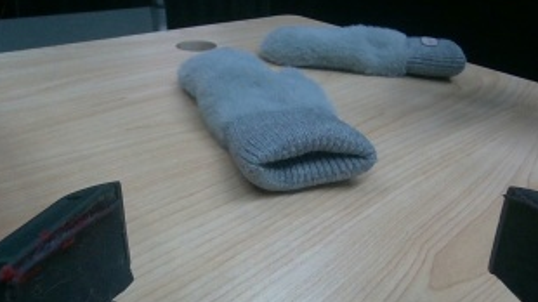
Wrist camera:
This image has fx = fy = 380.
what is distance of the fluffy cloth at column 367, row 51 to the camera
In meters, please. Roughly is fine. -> I'd say 0.40 meters.
